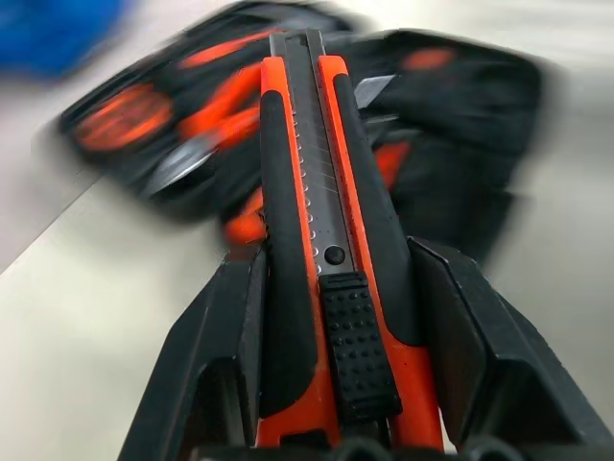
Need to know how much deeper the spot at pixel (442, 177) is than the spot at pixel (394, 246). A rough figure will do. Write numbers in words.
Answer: one hundred twenty-five millimetres
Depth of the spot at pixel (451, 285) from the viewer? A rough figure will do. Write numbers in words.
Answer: sixty-nine millimetres
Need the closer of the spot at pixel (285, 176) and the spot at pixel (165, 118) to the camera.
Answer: the spot at pixel (285, 176)
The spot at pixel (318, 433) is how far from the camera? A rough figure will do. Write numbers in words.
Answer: sixty-seven millimetres
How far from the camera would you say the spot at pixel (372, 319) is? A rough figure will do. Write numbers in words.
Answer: seventy-six millimetres
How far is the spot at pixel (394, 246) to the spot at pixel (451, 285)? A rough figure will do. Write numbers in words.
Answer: twenty-two millimetres
